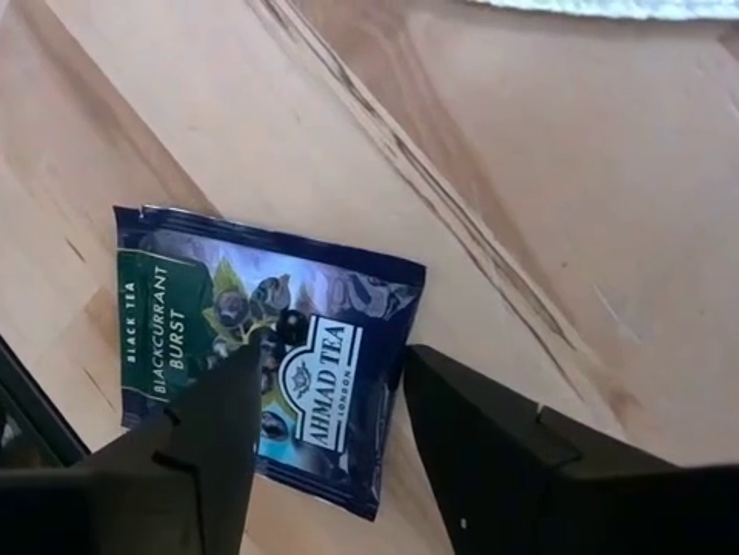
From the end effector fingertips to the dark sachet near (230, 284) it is 3.0 centimetres.
